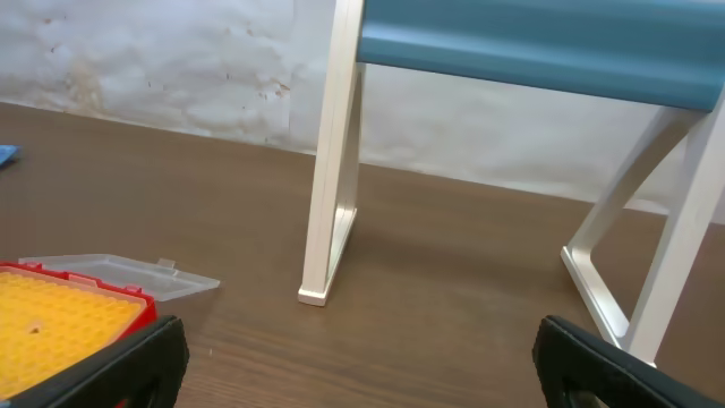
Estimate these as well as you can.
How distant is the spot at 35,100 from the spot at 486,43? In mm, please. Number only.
827
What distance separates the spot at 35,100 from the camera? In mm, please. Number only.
695
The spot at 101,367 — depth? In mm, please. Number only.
69
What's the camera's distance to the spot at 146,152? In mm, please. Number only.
583
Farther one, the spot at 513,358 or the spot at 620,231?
spot at 620,231
